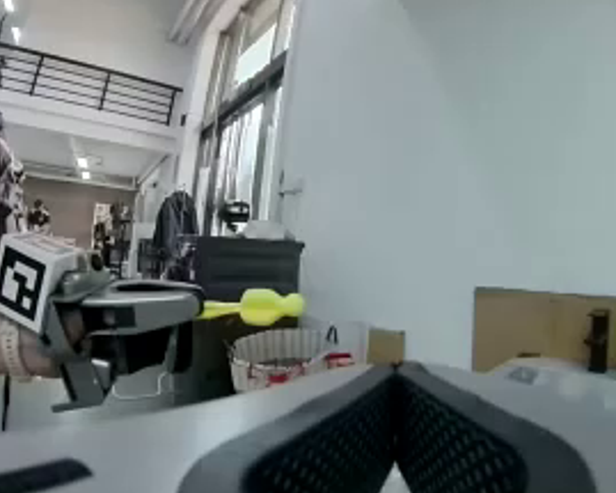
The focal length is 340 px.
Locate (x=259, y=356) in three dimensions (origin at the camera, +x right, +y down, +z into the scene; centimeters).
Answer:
(-21.5, 47.3, 151.8)

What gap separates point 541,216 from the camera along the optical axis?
94.5 centimetres

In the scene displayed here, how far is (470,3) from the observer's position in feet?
3.850

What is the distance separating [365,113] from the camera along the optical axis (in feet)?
5.707

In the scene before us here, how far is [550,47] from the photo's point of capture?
89.1 centimetres

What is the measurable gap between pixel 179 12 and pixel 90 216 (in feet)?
13.477

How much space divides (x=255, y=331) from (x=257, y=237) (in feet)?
1.338

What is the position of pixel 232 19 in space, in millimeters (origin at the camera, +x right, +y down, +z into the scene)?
(-1451, -3734, 5224)

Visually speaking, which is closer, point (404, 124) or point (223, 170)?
point (404, 124)

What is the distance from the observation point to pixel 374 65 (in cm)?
170.1

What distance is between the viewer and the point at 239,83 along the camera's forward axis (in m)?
4.354

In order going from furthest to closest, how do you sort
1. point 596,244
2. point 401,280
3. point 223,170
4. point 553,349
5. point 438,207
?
point 223,170
point 401,280
point 438,207
point 553,349
point 596,244

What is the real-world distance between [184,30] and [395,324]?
267.89 inches

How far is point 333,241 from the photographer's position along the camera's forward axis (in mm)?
1911

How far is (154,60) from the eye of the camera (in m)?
5.936

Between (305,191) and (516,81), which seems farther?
(305,191)

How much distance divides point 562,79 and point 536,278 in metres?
0.702

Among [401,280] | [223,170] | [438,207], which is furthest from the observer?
[223,170]

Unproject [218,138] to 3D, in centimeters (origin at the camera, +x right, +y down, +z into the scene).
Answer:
(-128.0, -146.1, 476.0)

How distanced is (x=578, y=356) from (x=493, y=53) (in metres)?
1.157

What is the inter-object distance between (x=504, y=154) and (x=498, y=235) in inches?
11.68

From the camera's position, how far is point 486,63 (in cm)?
112.0

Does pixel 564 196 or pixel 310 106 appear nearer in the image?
pixel 564 196
